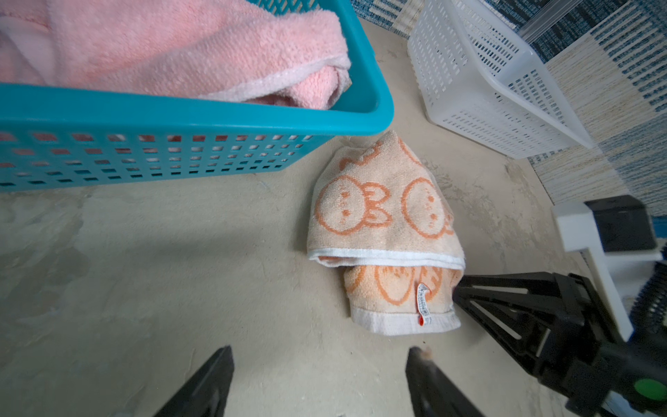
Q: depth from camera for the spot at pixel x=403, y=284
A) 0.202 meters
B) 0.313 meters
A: A) 0.202 meters
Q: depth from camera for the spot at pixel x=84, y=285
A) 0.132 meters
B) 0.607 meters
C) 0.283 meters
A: A) 0.132 meters
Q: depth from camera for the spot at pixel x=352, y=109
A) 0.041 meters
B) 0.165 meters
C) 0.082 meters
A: B) 0.165 meters
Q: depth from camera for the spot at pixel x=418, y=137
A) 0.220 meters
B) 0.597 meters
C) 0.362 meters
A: C) 0.362 meters
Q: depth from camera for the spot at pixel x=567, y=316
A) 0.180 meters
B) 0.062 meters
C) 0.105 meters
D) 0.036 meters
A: A) 0.180 meters
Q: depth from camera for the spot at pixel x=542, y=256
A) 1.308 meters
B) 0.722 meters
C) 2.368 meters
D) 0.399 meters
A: D) 0.399 meters
